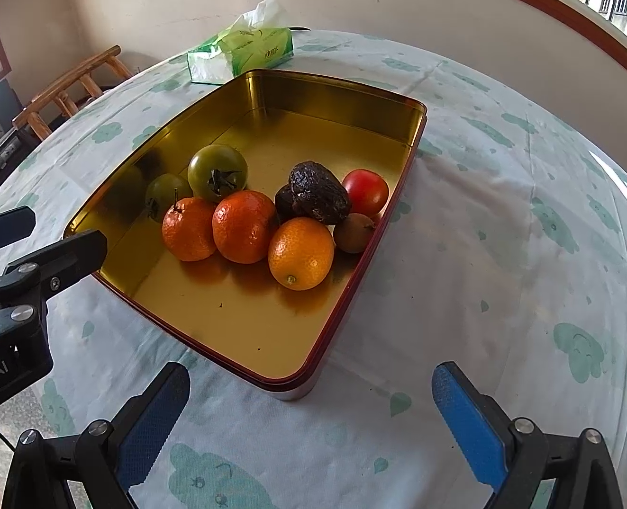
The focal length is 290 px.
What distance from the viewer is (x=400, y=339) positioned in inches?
5.96

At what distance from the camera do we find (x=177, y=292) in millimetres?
166

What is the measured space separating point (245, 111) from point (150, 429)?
287 mm

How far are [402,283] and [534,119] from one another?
418 millimetres

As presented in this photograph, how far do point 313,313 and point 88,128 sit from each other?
435 millimetres

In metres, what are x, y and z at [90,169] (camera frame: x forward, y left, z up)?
(0.248, 0.249, 0.103)

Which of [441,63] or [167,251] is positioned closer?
[167,251]

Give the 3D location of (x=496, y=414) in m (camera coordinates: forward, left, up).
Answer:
(0.065, -0.056, -0.046)

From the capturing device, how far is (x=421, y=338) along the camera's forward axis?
151 millimetres

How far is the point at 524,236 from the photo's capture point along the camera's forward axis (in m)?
0.194

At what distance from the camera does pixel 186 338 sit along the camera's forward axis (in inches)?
4.07

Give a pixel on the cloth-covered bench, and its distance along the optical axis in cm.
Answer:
[526,252], 18.5 cm

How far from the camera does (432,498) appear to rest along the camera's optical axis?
10.0 centimetres

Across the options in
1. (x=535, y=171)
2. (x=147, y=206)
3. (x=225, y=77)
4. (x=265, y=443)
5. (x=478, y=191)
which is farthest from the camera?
(x=225, y=77)

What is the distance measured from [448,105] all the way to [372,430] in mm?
364

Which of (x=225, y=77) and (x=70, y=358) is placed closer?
(x=70, y=358)

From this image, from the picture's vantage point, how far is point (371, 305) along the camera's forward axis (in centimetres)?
16.3

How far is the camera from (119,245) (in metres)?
0.185
